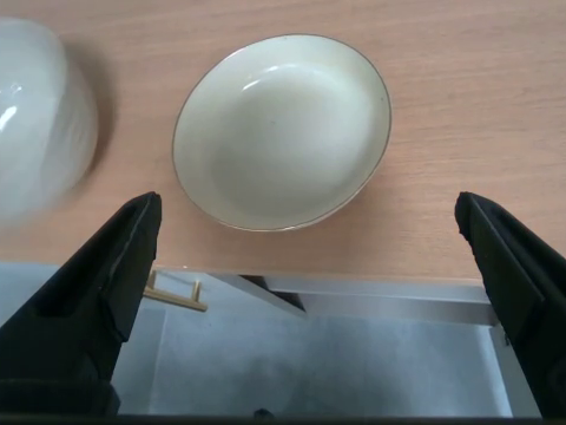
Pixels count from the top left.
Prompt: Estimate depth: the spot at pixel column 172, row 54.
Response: 0.319 meters

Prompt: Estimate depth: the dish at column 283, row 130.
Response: 0.264 meters

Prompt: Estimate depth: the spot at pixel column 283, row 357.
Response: 0.962 meters

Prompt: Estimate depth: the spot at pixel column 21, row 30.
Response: 0.271 meters

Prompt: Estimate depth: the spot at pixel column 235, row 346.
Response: 1.000 meters

